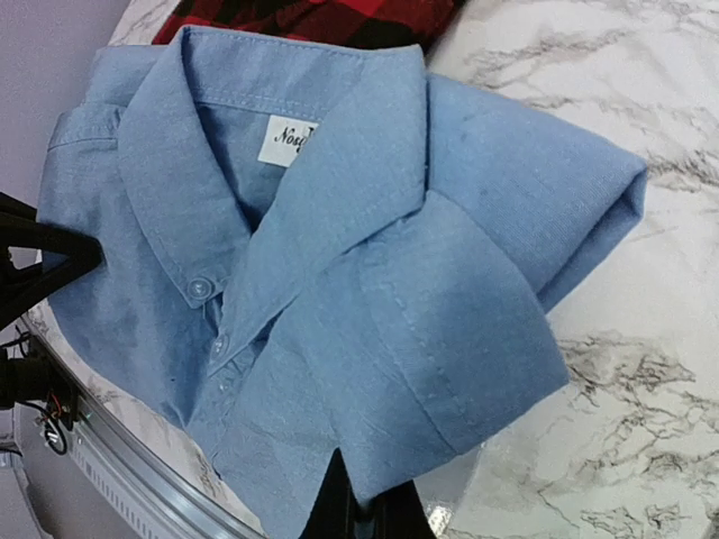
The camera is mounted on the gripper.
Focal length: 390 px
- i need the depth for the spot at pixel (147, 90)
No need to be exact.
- 13cm.
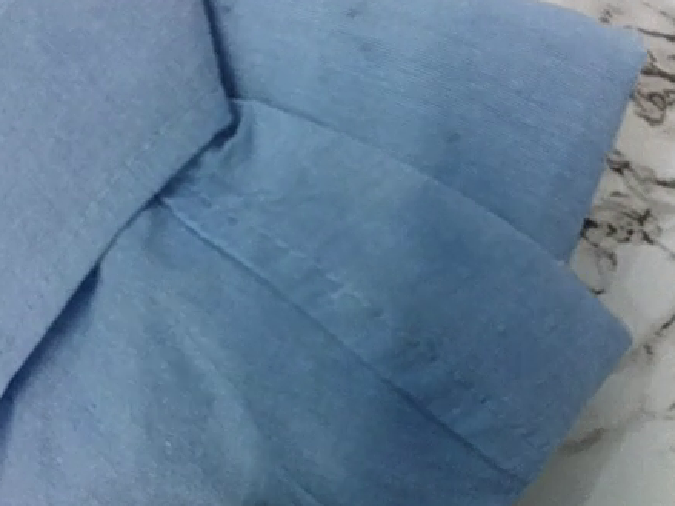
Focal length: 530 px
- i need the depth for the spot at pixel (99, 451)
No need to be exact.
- 11cm.
